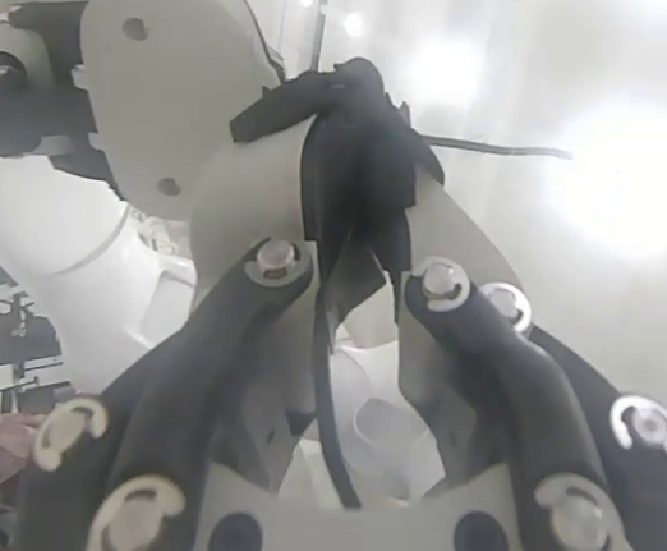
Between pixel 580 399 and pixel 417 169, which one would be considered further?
pixel 417 169

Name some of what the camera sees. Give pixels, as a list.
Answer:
- thin black zip tie (497, 151)

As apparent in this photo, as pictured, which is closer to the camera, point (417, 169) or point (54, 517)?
point (54, 517)

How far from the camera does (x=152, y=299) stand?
426mm

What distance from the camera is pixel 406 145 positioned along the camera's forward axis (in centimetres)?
12.0

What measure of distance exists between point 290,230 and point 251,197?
1.1 cm

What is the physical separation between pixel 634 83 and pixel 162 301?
13.153 ft

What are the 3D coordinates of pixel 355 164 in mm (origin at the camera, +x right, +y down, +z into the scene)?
(5, -26, 124)

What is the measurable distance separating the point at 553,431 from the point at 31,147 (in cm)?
15.5

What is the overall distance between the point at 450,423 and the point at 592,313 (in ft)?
13.898

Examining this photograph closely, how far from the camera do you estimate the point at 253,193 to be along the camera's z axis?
0.381 feet

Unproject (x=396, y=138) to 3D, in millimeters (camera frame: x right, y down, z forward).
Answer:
(14, -31, 120)

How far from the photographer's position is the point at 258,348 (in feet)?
0.295

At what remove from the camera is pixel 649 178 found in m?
3.503

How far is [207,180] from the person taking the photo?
0.395ft

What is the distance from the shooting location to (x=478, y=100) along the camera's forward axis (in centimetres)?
465.1

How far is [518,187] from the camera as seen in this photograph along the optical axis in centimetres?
435.7
